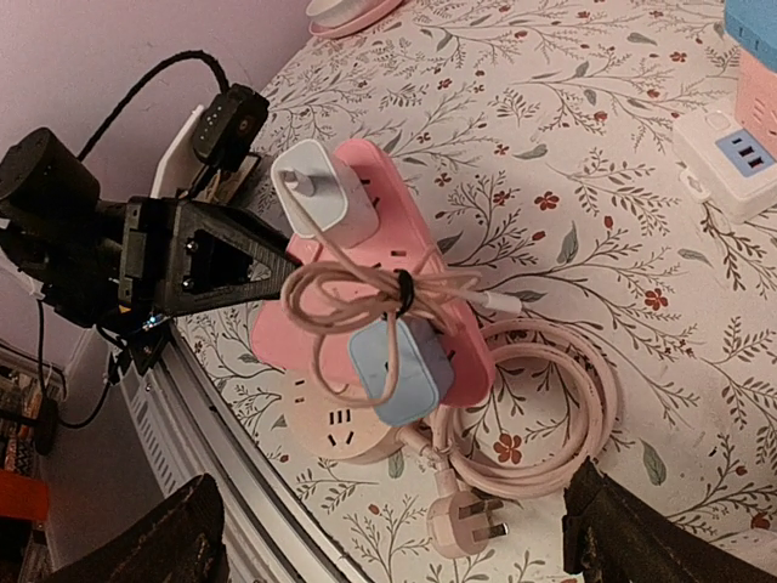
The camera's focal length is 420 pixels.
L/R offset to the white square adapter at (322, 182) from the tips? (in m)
Left 0.030 m.
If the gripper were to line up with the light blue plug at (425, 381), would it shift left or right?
Right.
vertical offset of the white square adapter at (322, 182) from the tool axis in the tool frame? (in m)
Up 0.056 m.
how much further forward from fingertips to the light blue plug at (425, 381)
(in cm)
About 6.1 cm.
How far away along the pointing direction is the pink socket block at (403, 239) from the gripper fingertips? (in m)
About 0.129 m.
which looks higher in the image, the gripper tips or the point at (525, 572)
The gripper tips.
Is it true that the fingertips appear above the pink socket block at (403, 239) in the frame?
No.
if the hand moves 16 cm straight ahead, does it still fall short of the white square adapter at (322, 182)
No.
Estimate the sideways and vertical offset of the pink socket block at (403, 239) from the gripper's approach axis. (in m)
Right 0.006 m, then up 0.023 m.
